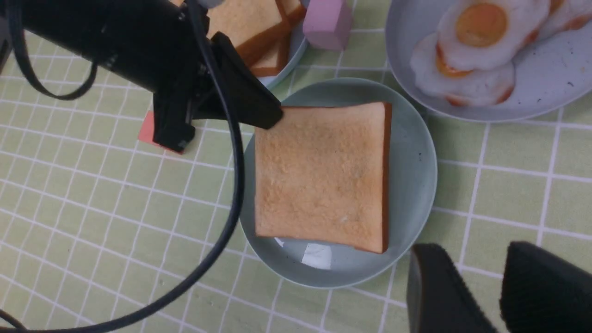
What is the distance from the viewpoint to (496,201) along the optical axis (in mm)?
314

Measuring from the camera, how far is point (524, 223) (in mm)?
302

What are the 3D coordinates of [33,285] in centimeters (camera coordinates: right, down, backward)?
(-34.0, 13.9, -52.7)

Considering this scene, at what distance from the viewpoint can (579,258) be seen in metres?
0.282

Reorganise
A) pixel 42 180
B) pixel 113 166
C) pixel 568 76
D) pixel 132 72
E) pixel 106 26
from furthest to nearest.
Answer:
pixel 42 180, pixel 113 166, pixel 568 76, pixel 132 72, pixel 106 26

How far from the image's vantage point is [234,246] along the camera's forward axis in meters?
0.407

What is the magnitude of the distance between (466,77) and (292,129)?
147mm

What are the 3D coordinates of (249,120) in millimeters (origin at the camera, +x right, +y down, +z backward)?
(-45, -43, -341)

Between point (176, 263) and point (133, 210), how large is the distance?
0.307ft

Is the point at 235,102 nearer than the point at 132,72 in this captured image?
No

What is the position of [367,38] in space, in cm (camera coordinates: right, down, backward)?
(6.0, -13.0, -40.2)

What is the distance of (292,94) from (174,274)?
8.64 inches

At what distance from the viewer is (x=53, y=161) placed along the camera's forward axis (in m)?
0.573

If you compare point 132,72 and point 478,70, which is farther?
point 478,70

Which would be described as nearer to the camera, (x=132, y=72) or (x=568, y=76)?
(x=132, y=72)

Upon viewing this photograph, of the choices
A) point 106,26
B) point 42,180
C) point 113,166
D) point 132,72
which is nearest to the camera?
point 106,26

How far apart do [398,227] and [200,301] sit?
0.207 meters

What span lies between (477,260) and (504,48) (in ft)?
0.534

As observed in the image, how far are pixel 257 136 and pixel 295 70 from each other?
98 mm

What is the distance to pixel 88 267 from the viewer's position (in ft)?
1.609

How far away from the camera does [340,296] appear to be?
348mm

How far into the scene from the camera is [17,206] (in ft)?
1.916

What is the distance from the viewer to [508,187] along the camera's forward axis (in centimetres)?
31.3
